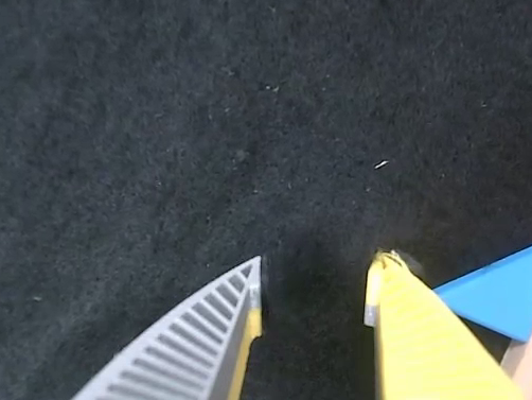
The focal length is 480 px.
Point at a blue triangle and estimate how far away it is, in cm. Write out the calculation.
Position in the image: (500, 289)
Edge pixels: (496, 261), (529, 336)
Size in pixels = √((529 − 496)² + (336 − 261)²) = 82 px
Real size ≈ 2.5 cm
Depth = focal length × real size ÷ size in pixels = 480 × 2.5 ÷ 82 = 14.6 cm
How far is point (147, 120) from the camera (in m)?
0.14
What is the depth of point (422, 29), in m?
0.15
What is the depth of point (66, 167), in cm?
14.1
